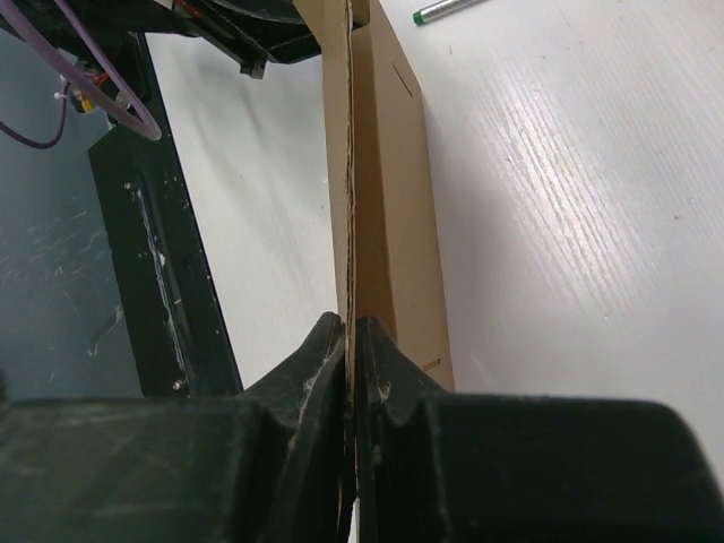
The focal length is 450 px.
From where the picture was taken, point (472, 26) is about 35.6 centimetres away.
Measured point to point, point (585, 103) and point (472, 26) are 11.3 centimetres apart.
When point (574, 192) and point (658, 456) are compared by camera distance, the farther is point (574, 192).
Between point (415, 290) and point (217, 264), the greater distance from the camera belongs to point (217, 264).
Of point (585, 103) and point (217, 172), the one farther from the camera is point (217, 172).
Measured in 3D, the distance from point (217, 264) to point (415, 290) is 26.9 centimetres.
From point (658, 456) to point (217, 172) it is 48.0 centimetres.
